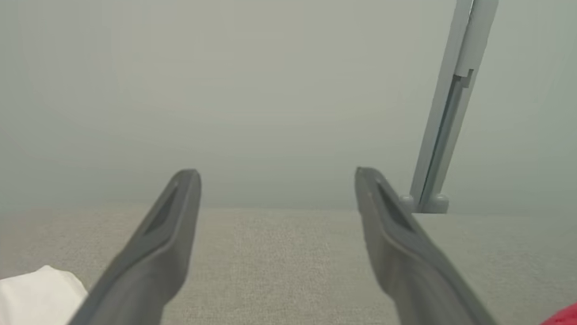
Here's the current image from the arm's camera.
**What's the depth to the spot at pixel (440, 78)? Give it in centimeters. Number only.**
70.2

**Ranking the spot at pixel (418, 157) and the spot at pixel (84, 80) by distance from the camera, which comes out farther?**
spot at pixel (418, 157)

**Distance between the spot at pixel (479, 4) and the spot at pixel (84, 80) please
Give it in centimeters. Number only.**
67.6

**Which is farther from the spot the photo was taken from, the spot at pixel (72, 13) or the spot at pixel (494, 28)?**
spot at pixel (494, 28)

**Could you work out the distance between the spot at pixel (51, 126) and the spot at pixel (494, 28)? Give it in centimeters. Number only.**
78.3

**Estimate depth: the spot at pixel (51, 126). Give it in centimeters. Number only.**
64.3

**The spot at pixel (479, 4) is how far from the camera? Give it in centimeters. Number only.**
65.7

